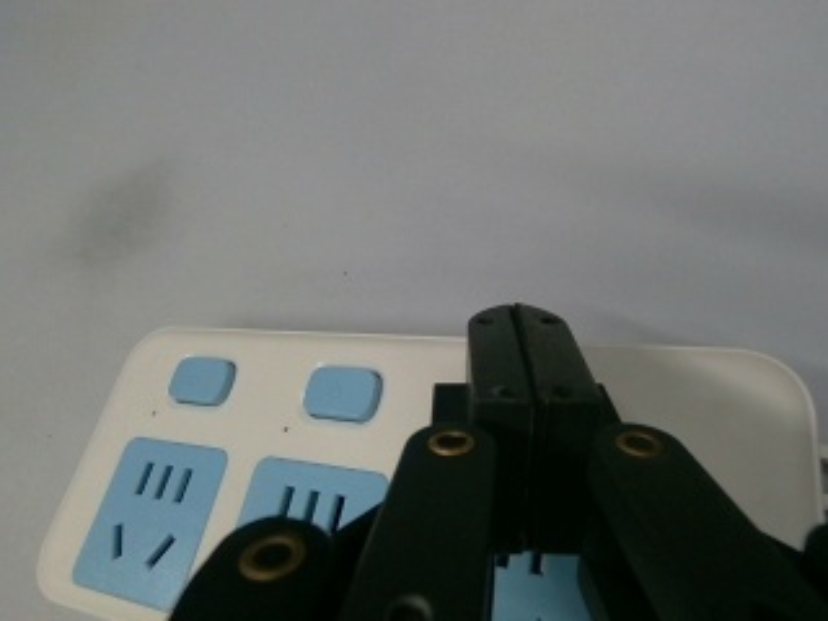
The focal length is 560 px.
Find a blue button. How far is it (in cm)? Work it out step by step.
Position in the image: (342, 386)
Endpoints: (342, 368), (342, 420)
Size in pixels = 420 - 368 = 52 px
Actual size: about 1.2 cm
Depth = focal length * actual size / size in pixels = 560 * 1.2 / 52 = 12.9 cm
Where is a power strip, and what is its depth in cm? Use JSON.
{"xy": [260, 423], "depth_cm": 13.0}
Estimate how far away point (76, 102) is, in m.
0.30
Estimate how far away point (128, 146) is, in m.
0.26
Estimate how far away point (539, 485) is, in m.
0.07
